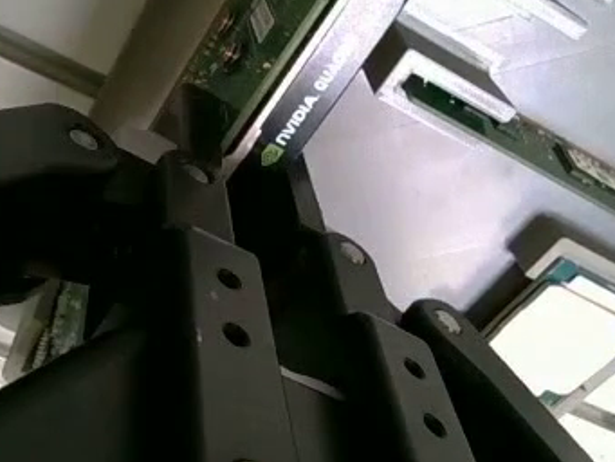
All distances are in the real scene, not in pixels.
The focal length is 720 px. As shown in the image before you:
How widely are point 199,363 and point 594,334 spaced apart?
0.210 metres

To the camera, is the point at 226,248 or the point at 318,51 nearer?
the point at 226,248

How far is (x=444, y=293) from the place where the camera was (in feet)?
0.842

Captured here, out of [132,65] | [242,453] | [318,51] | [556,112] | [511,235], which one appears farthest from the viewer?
[511,235]

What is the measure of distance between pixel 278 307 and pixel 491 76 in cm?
11.8

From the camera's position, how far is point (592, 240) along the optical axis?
0.247 metres

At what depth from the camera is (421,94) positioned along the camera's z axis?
185 millimetres

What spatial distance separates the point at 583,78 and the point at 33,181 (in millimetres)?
171

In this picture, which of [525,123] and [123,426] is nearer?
[123,426]

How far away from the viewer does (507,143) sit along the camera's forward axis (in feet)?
0.641

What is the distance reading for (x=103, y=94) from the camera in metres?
0.201

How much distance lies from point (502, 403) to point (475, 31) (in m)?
0.125

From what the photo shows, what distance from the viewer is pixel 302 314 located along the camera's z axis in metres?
0.116

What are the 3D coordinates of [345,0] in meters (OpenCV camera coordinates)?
(0.006, -0.039, 0.120)

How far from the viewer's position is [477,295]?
25.8 centimetres

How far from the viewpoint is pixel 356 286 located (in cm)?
11.8

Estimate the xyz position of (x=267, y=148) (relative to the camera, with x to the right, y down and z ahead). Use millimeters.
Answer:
(-8, -15, 134)

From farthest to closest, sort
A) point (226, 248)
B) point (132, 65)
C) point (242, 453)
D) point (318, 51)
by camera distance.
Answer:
point (132, 65)
point (318, 51)
point (226, 248)
point (242, 453)

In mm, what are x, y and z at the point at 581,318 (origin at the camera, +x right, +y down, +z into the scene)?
(88, 28, 250)

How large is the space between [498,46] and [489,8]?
1.2cm

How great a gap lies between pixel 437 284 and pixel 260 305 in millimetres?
170

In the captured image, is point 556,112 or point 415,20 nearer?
point 415,20

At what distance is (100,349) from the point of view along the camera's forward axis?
79 millimetres
